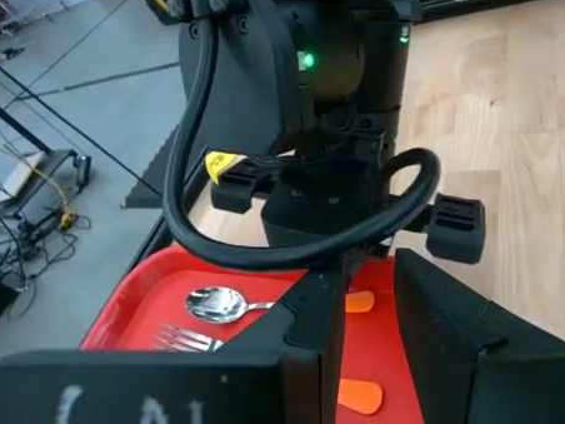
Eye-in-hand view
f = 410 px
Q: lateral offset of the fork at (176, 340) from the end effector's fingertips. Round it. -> My estimate is 15cm to the left.
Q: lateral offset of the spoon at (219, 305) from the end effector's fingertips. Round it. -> My estimate is 11cm to the left.
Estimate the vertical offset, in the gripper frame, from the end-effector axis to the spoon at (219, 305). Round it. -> Just 15cm down.
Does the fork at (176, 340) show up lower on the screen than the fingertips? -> Yes.
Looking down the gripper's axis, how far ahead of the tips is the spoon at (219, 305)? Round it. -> I'd say 21cm.
